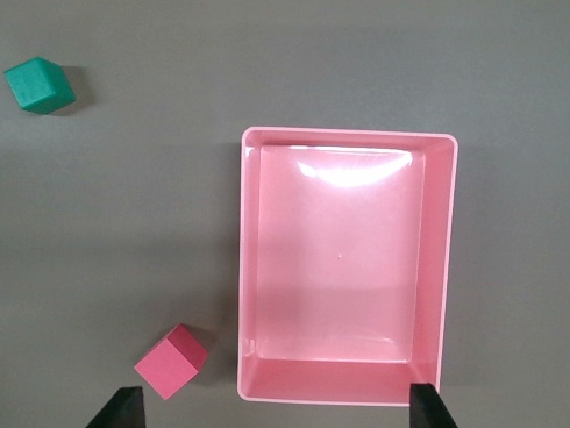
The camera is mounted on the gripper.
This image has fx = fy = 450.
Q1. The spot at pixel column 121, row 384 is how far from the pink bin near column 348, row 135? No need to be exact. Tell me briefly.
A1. I get 47 centimetres.

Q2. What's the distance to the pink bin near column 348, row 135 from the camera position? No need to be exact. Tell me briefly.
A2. Around 51 centimetres.

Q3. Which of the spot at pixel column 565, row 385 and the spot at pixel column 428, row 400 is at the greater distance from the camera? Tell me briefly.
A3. The more distant is the spot at pixel column 565, row 385.

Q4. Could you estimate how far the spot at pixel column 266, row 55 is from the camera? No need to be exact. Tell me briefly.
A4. I'd estimate 59 centimetres.

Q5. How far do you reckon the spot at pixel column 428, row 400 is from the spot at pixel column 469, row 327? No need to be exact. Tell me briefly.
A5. About 53 centimetres.

